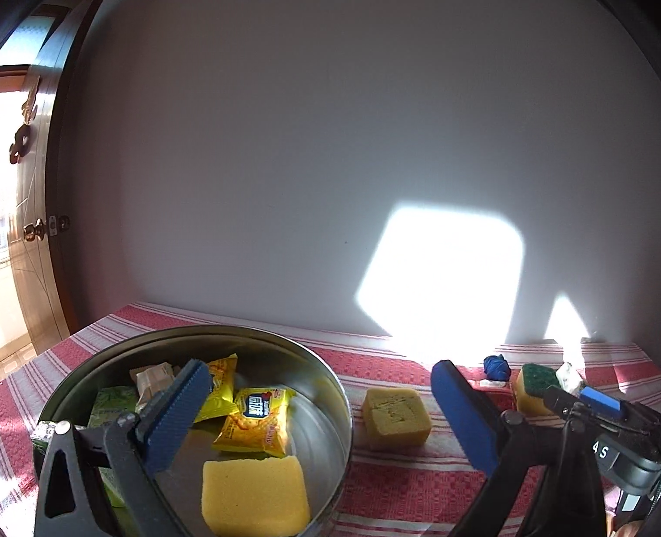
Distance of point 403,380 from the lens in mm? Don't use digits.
Two hundred ninety-four millimetres.
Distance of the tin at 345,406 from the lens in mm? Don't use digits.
One hundred sixty-nine millimetres.
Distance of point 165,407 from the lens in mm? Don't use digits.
Sixty-six millimetres.
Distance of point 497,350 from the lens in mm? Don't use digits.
Three hundred forty-nine millimetres.
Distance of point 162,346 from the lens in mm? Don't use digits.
Two hundred forty-nine millimetres.
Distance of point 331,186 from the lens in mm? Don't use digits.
Three hundred seventy-four millimetres.
